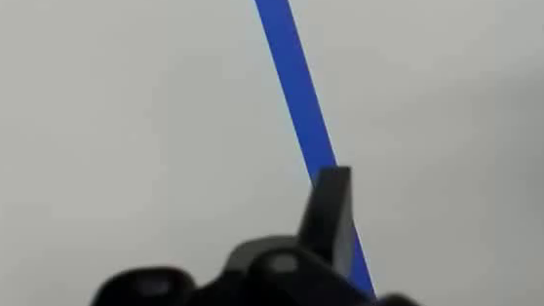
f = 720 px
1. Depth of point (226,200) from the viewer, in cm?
56.4
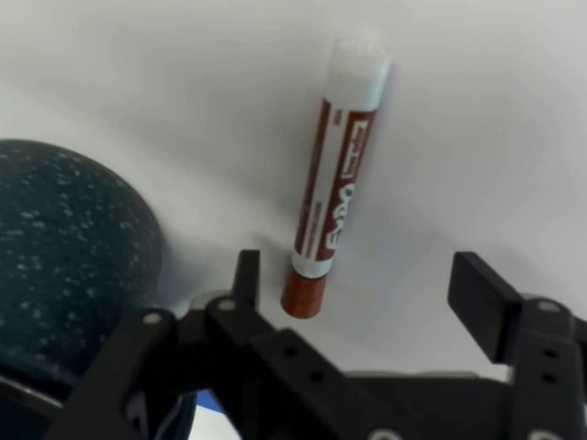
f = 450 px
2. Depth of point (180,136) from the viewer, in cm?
16.0
